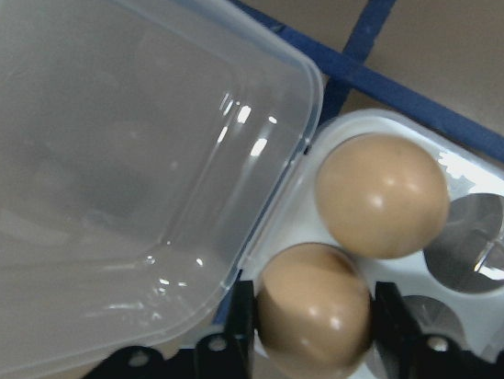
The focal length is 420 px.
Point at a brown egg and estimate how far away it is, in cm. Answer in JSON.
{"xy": [313, 297], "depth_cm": 13.3}
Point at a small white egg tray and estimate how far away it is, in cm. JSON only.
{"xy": [493, 315], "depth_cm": 16.0}
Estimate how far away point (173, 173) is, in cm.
18.0
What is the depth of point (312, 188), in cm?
14.8
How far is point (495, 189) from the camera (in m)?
0.148
